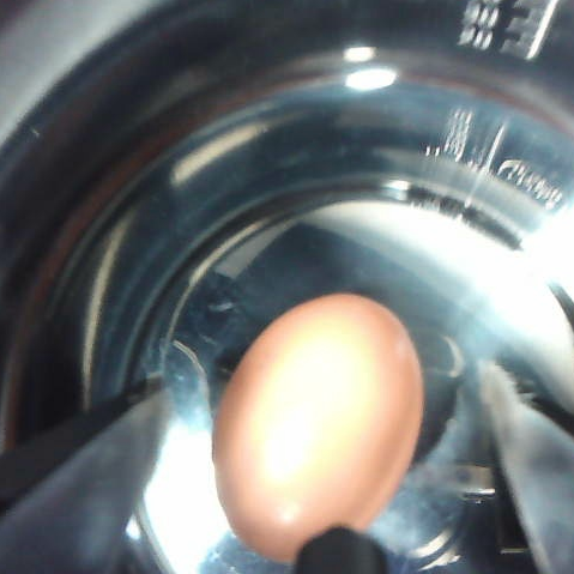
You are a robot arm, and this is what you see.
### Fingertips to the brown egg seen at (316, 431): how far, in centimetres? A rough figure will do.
Approx. 3 centimetres

